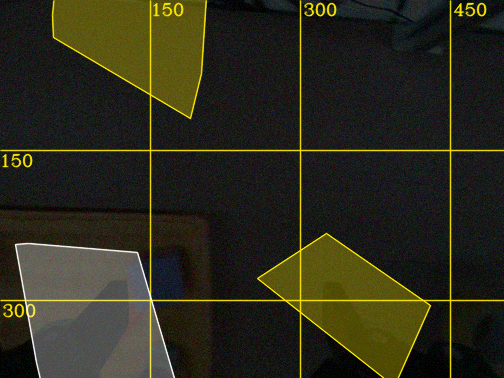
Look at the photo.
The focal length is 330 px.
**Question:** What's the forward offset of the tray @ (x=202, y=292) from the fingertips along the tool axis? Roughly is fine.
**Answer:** That'd be 26 cm.

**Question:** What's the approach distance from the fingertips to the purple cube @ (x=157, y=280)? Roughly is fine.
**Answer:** About 24 cm.

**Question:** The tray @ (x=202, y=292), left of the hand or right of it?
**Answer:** The tray @ (x=202, y=292)? left.

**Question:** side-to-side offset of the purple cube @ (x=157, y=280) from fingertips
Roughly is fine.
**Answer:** From here, 10 cm left.

